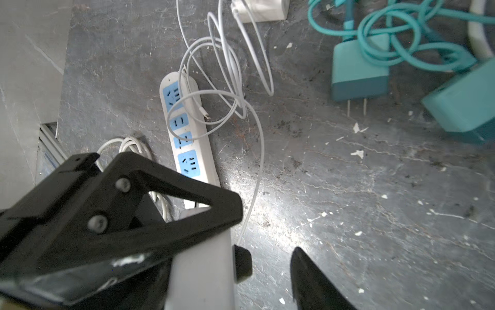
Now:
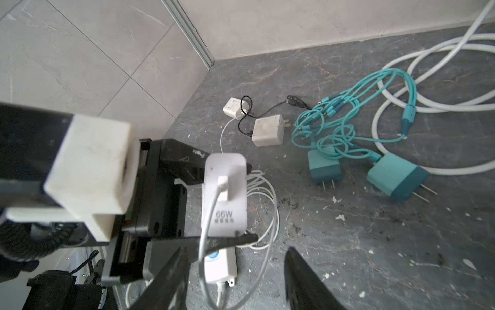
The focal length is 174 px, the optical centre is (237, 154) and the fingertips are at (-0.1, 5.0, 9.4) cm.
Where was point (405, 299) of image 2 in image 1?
[404, 242]
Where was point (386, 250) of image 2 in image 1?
[405, 196]
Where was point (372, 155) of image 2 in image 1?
[460, 64]
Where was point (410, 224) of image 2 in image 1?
[454, 169]
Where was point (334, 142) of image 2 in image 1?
[392, 24]
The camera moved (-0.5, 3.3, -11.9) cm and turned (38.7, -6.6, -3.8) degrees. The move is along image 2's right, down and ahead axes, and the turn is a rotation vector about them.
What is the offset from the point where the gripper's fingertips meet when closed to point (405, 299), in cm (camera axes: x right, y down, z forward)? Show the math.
In image 1: (404, 242)
Lens distortion: small
With the camera's turn undone = (404, 242) rotated by (-38.7, 6.6, 3.8) degrees = (744, 691)
Parallax in y = 691 - 299 = 392 px
Pixels from centre = 691 - 154 = 537 px
Depth = (focal length · move down - pixels from centre · move ahead) / parallax = (174 · 3.3 - 537 · (-11.9)) / 392 = (574.2 - (-6390.3)) / 392 = 6964.5 / 392 = 17.8 cm
Right of the camera ≈ 17.4 cm
Down from the camera ≈ 13.9 cm
Offset = (right, down, depth) - fingertips = (17.4, 13.9, 17.8) - (-0.1, 5.0, 9.4) = (17.5, 8.9, 8.4) cm
Between the fingers? no
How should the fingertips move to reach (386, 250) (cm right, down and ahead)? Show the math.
In image 1: (405, 196)
Lens distortion: small
With the camera's turn undone = (405, 196) rotated by (-38.7, 6.6, 3.8) degrees = (590, 445)
Parallax in x = 590 - 386 = 204 px
Pixels from centre = 590 - 237 = 353 px
Depth = (focal length · move right - pixels from centre · move ahead) / parallax = (174 · (-0.5) - 353 · (-11.9)) / 204 = (-87 - (-4200.7)) / 204 = 4113.7 / 204 = 20.2 cm
Right of the camera ≈ 17.6 cm
Down from the camera ≈ 10.5 cm
Offset = (right, down, depth) - fingertips = (17.6, 10.5, 20.2) - (-0.1, 5.0, 9.4) = (17.7, 5.5, 10.8) cm
Between the fingers? no
